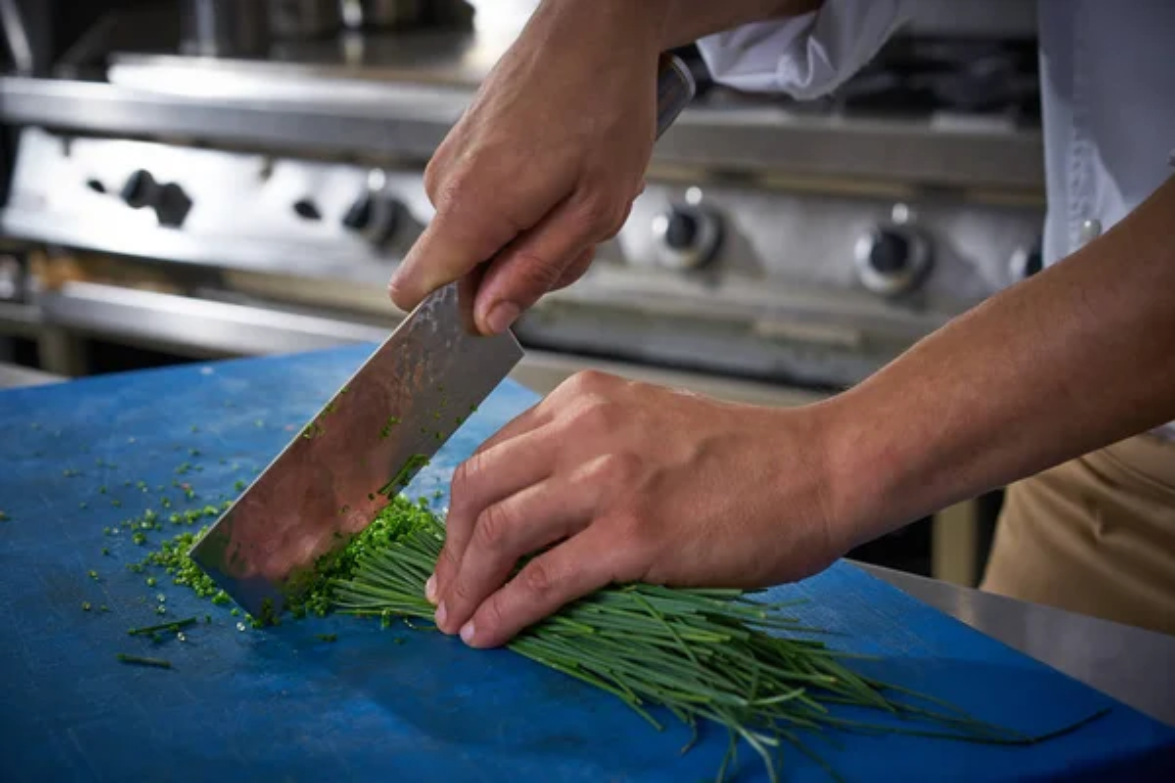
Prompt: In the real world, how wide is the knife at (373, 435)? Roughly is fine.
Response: Looks like 45 millimetres.

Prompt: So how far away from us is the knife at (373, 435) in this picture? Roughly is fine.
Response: It's 879 millimetres away.

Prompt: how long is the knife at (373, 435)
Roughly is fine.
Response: I'd guess 280 millimetres.

